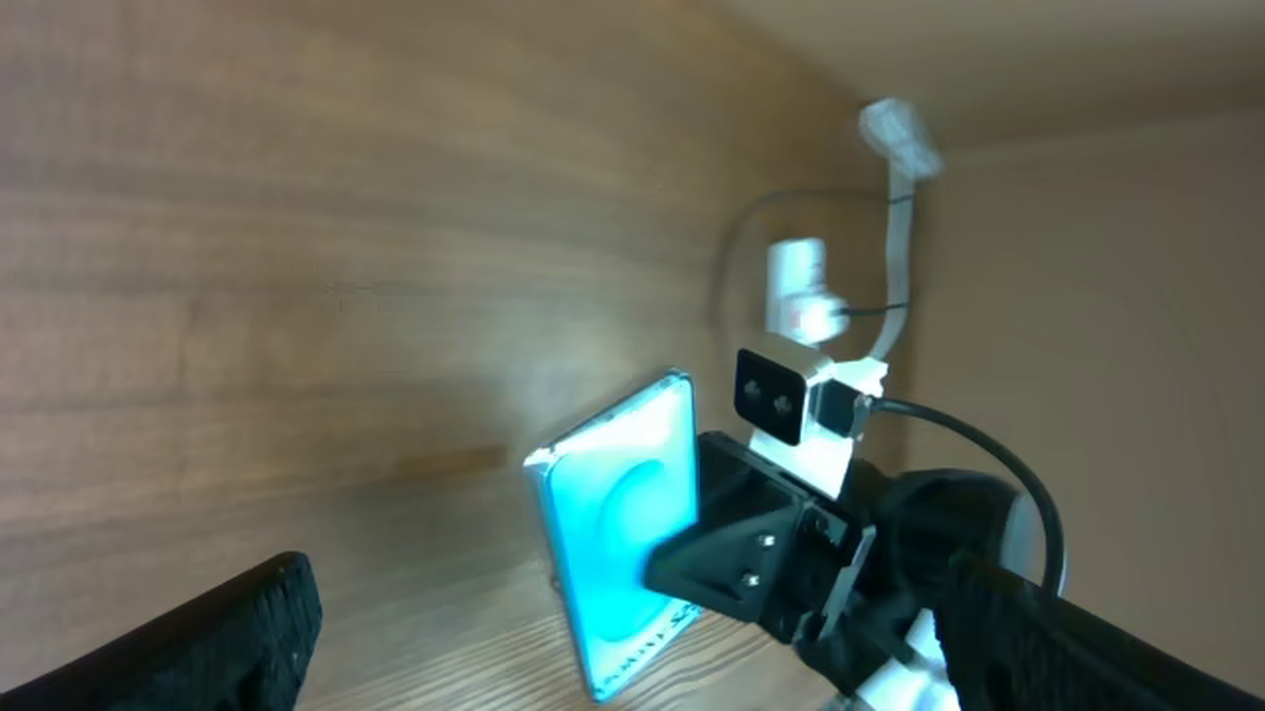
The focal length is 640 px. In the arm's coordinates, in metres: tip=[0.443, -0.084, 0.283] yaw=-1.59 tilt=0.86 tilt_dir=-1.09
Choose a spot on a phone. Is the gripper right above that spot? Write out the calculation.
Phone: pixel (613, 473)
Spot straight below the gripper: (184, 389)
Error right in the image ≈ 0.092 m
Error up in the image ≈ -0.019 m
Image right, in the arm's axes = (cos(yaw), sin(yaw)) = (cos(-1.59), sin(-1.59)) = (-0.019, -1.000)
Image up, in the arm's axes = (-sin(yaw), cos(yaw)) = (1.000, -0.019)
Move = error right · image right + error up · image up = 0.092 · (-0.019, -1.000) + (-0.019) · (1.000, -0.019) = (-0.021, -0.092) m
New position = tip + move = (0.443, -0.084) + (-0.021, -0.092) = (0.422, -0.176) m
Distance to move = √((-0.021)² + (-0.092)²) = 0.094 m
Lined up (within 0.02 m)? 0.094 ≥ 0.02, so no
